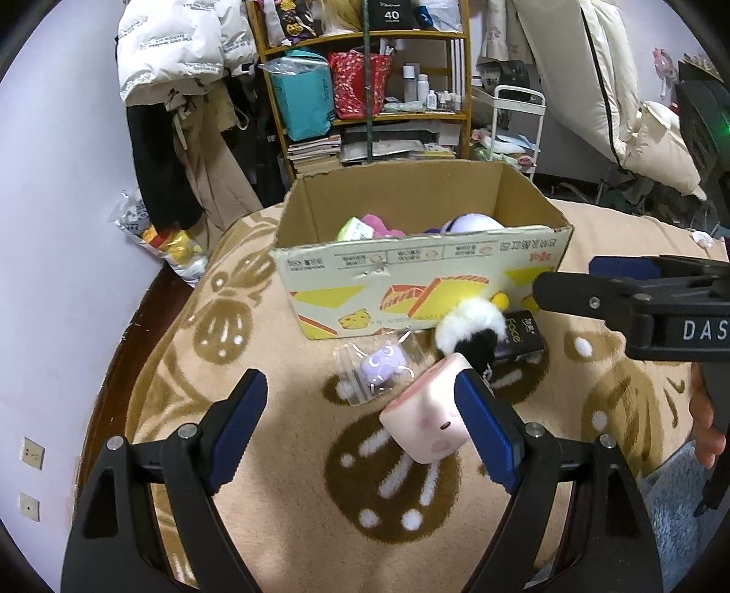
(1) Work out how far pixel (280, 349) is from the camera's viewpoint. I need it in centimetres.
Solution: 27.5 cm.
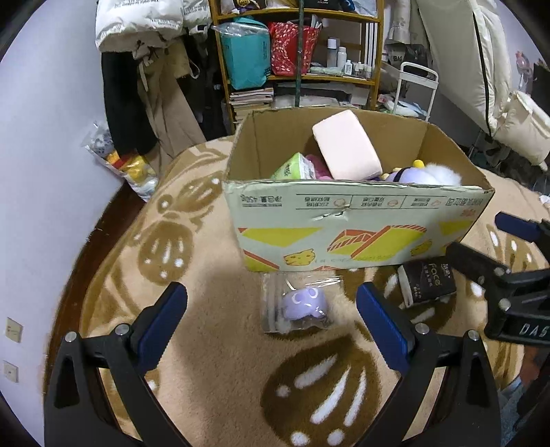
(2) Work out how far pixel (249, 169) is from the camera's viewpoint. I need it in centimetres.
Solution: 21.3 cm.
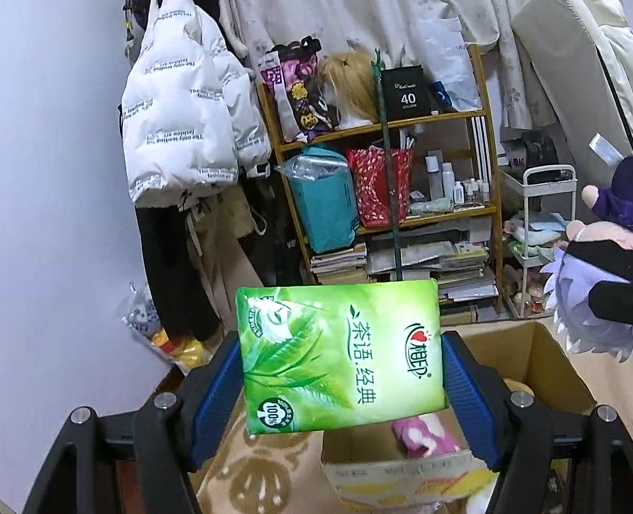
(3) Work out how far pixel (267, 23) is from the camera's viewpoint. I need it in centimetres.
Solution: 96.2 cm.
